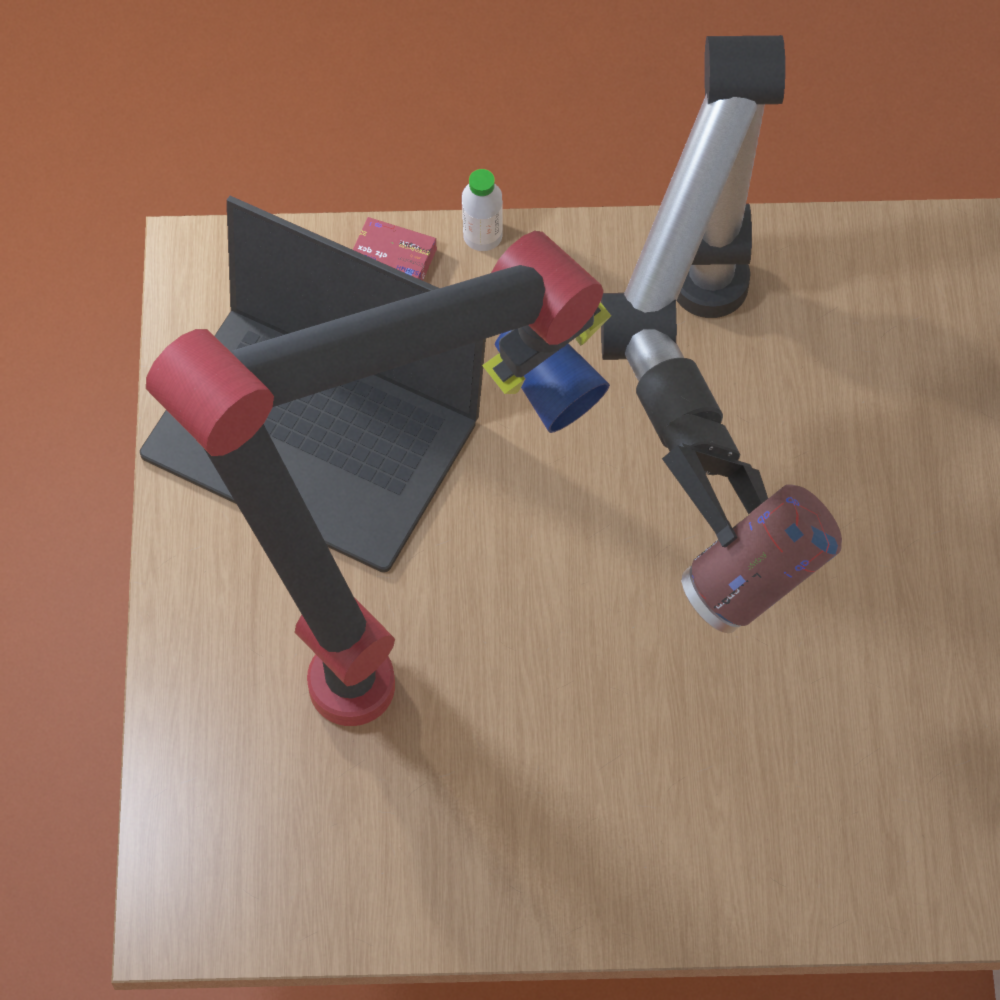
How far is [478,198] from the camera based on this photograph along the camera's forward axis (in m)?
3.12

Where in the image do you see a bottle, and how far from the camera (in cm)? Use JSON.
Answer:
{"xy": [482, 211], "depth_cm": 313.1}

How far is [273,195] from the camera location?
4.04 metres

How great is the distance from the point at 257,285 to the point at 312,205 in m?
0.96

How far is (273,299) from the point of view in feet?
10.16

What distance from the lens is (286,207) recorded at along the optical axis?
4028 mm

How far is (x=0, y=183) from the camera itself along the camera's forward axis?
13.289ft

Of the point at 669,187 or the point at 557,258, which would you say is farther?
the point at 669,187

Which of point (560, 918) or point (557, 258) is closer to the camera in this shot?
point (557, 258)

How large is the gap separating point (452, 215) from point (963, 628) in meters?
0.80

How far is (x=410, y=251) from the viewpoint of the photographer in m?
3.17

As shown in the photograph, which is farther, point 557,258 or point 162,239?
point 162,239

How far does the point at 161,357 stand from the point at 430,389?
2.994ft

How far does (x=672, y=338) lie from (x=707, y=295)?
38.2cm

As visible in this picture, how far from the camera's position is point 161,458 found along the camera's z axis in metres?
3.07

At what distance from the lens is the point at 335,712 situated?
2.90 meters

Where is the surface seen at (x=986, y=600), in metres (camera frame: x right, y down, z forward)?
(0.549, 0.113, 2.993)

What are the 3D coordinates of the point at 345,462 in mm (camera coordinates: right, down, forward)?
(-178, -43, 3063)
